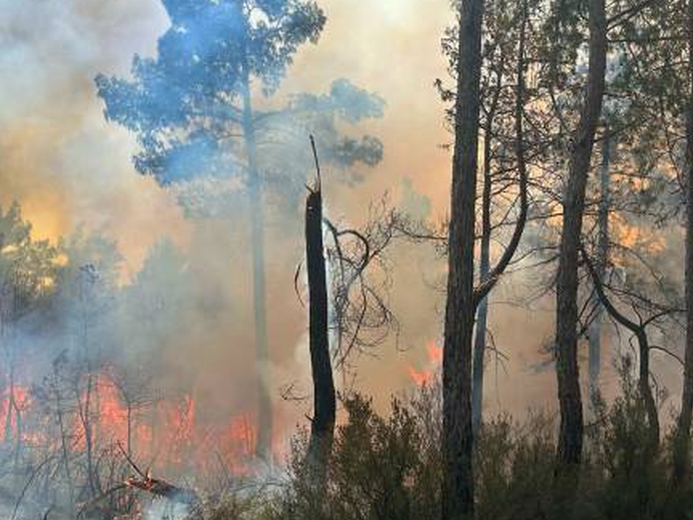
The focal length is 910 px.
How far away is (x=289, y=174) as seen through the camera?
28875 millimetres

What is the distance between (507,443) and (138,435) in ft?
82.1

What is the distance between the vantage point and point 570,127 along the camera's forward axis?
17.3 metres

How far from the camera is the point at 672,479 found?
30.3 feet

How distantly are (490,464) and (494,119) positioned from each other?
1079 cm

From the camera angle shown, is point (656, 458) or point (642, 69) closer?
point (656, 458)

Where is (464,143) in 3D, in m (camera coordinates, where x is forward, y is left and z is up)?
(10.36, -1.34, 1.32)

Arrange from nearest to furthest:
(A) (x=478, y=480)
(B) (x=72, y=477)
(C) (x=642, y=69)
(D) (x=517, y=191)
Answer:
1. (A) (x=478, y=480)
2. (C) (x=642, y=69)
3. (D) (x=517, y=191)
4. (B) (x=72, y=477)

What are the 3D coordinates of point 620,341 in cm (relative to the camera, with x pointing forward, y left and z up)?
(3002, -895, -265)

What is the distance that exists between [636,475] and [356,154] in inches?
738

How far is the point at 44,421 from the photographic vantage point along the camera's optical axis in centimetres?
2969

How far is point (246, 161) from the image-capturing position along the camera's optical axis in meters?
28.6

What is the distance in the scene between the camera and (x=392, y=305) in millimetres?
36719

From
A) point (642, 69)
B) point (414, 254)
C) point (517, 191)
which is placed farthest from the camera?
point (414, 254)

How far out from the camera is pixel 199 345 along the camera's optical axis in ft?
110

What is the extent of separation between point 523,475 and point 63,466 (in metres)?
20.4

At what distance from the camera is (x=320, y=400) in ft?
44.9

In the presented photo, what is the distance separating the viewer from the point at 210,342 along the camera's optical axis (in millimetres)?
33590

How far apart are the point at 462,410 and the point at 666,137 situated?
392 inches

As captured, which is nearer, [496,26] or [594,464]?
[594,464]

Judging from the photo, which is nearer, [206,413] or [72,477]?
[72,477]

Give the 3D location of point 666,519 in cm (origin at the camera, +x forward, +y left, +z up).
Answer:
(869, -303, -245)

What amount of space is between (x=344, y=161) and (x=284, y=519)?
19.4 metres
